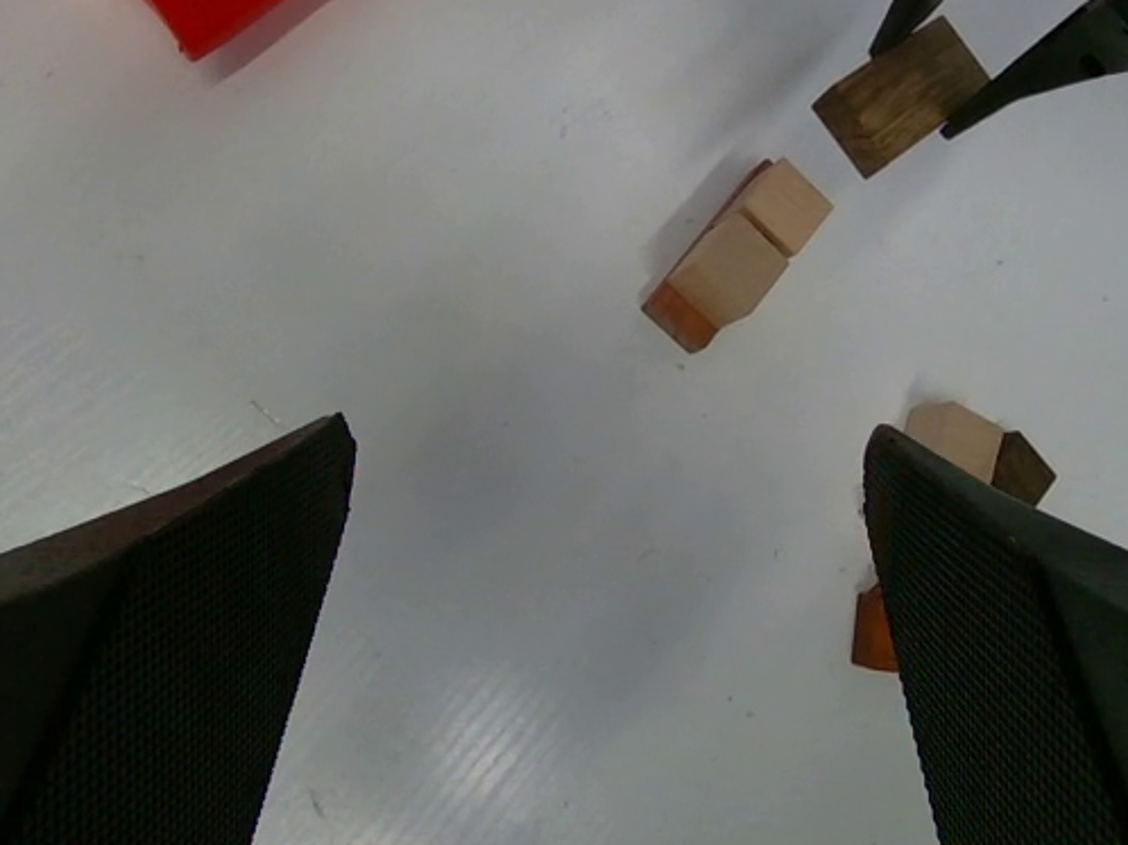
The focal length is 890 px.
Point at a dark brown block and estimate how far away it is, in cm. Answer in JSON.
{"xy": [900, 96], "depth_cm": 27.7}
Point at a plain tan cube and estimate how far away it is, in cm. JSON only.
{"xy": [735, 266], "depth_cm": 34.1}
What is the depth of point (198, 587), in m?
0.099
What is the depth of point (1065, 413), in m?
0.439
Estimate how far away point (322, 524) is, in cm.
13.7
